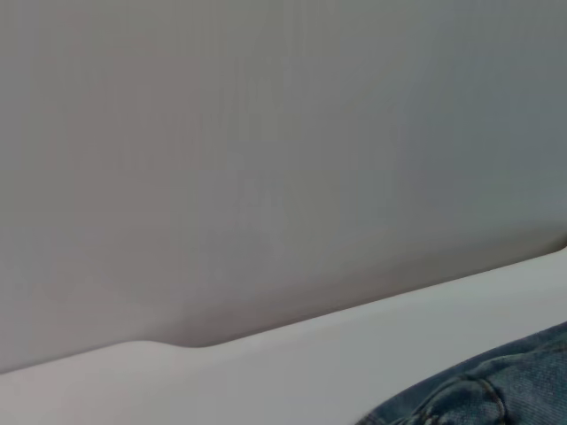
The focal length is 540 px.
The range from the camera to the spot at <260, 390> is 34.4 centimetres.
The spot at <338, 317> and the spot at <285, 72> sit about 18.6 centimetres from each other.
The spot at <160, 320> has a depth from the camera of 37.2 centimetres.
The camera depth at the spot at <289, 231> is 36.8 centimetres.
The straight-line distance between the spot at <44, 307> and the spot at <160, 320> is 7.5 centimetres.
The camera depth at the spot at <44, 307> is 33.3 centimetres.
